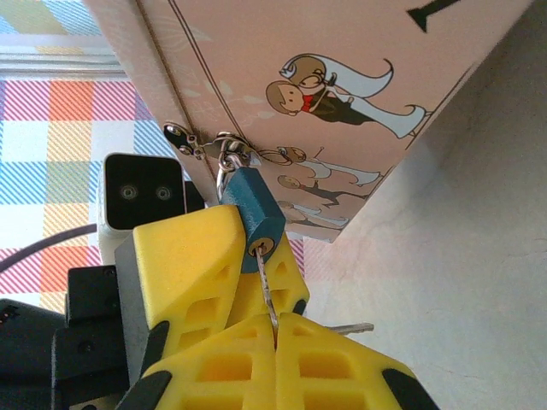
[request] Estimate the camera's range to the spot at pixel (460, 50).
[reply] 2.5 in
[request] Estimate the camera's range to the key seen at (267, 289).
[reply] 3.9 in
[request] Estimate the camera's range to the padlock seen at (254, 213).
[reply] 3.8 in
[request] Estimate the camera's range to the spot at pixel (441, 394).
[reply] 7.9 in
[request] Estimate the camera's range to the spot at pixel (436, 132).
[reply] 7.9 in
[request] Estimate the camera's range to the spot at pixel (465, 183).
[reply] 6.9 in
